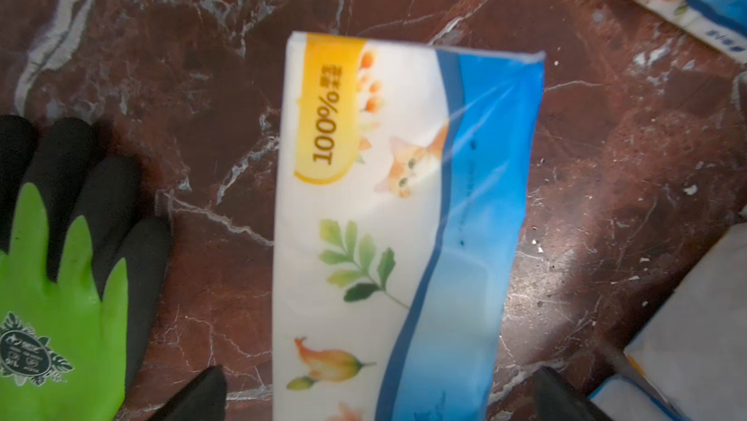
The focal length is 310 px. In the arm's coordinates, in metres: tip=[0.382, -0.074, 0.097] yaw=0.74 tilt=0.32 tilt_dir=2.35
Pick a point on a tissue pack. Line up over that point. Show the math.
Tissue pack: at (396, 247)
Spot straight below the gripper: (382, 383)
Offset right in the picture ≈ 0.004 m
Offset up in the picture ≈ 0.043 m
Picture right, in the arm's axes = (cos(yaw), sin(yaw)) = (cos(0.74), sin(0.74)) = (0.738, 0.674)
Picture up, in the arm's axes = (-sin(yaw), cos(yaw)) = (-0.674, 0.738)
Move = offset right · picture right + offset up · picture up = 0.004 · (0.738, 0.674) + 0.043 · (-0.674, 0.738) = (-0.026, 0.034) m
New position = tip + move = (0.382, -0.074) + (-0.026, 0.034) = (0.356, -0.040) m
Distance to move = √((-0.026)² + 0.034²) = 0.043 m
Lined up to begin with (within 0.02 m)? 0.043 ≥ 0.02, so no
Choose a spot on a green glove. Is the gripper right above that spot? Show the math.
Green glove: at (33, 317)
Spot straight below the gripper: (382, 383)
Offset right in the picture ≈ -0.188 m
Offset up in the picture ≈ -0.012 m (measured parallel to the ground, though from here the point appears above the landing spot)
Picture right, in the arm's axes = (cos(yaw), sin(yaw)) = (cos(0.74), sin(0.74)) = (0.738, 0.674)
Picture up, in the arm's axes = (-sin(yaw), cos(yaw)) = (-0.674, 0.738)
Move = offset right · picture right + offset up · picture up = -0.188 · (0.738, 0.674) + (-0.012) · (-0.674, 0.738) = (-0.131, -0.136) m
New position = tip + move = (0.382, -0.074) + (-0.131, -0.136) = (0.251, -0.210) m
Distance to move = √((-0.131)² + (-0.136)²) = 0.189 m
Lined up (within 0.02 m)? 0.189 ≥ 0.02, so no
